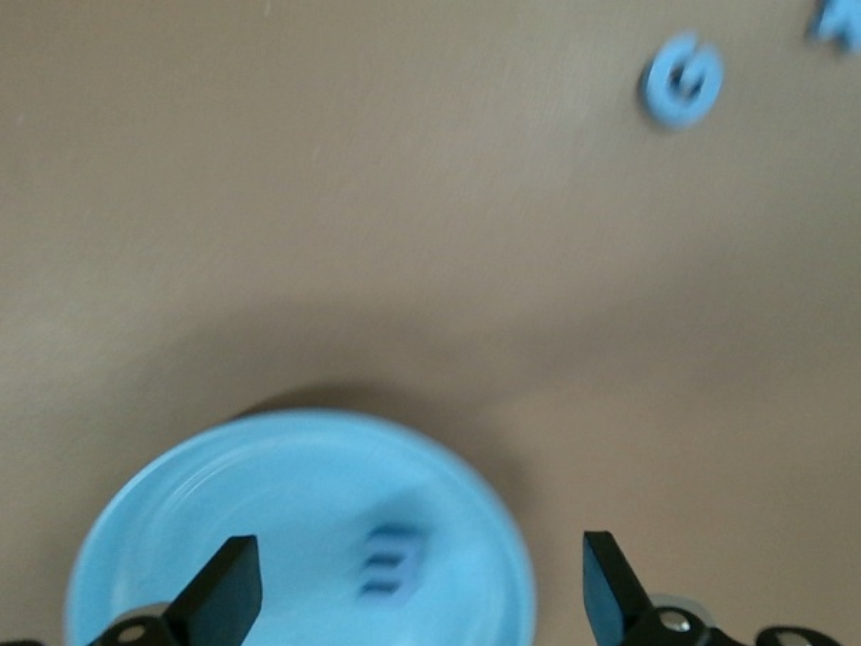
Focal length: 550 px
Along where the gripper points, the separation between its tips and the blue plus at (854,24) is 3.6 inches.
To center on the blue plate at (338,490), the arm must translate left.
To line the gripper up with the blue plus at (854,24), it needs to move 7.2 inches right.
